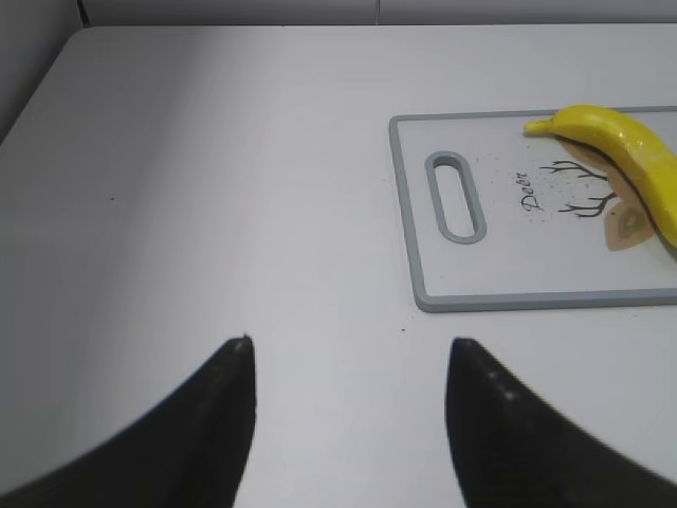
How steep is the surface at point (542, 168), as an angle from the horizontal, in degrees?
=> About 1°.
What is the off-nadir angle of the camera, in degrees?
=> About 38°.
